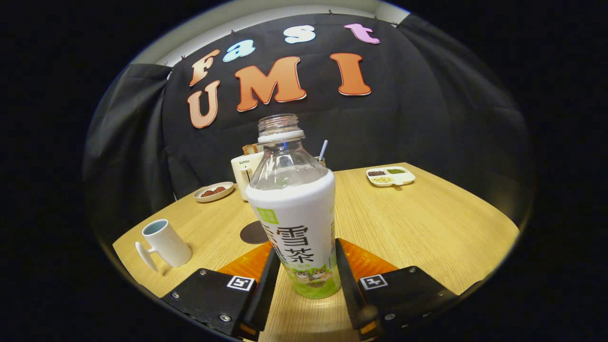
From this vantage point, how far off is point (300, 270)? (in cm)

10.4

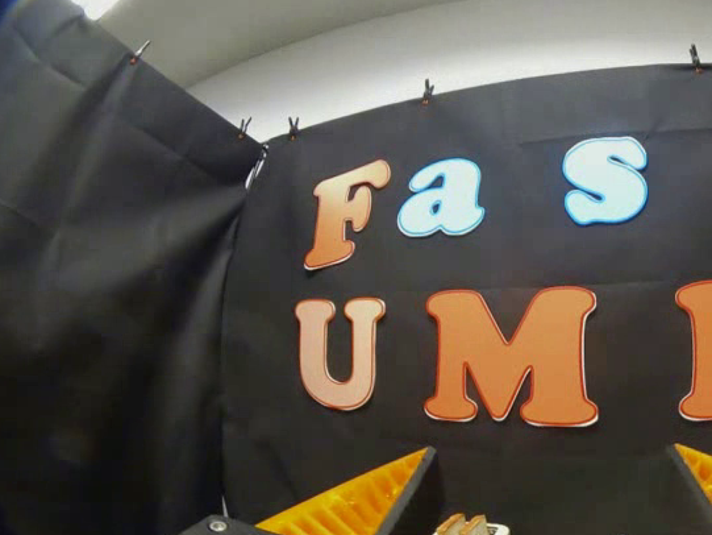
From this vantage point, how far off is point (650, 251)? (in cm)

65.6

